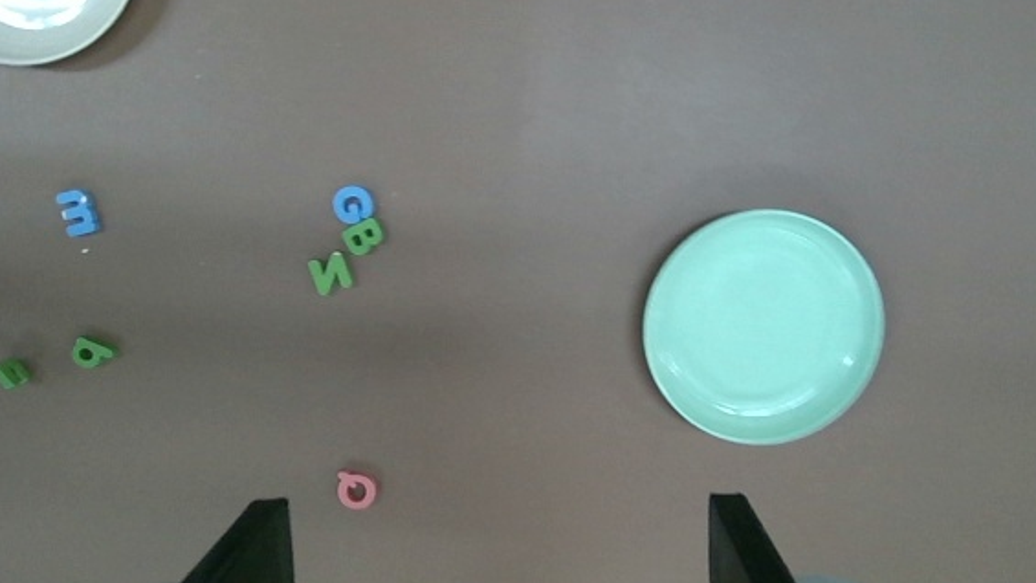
The green plate at pixel x=763, y=329 width? Round it. Reply in plain English. Answer: About 20 centimetres, judging by the image.
Estimate the distance between the camera and the green plate at pixel x=763, y=329. Round it. Reply in plain English. Answer: Depth: 61 centimetres.
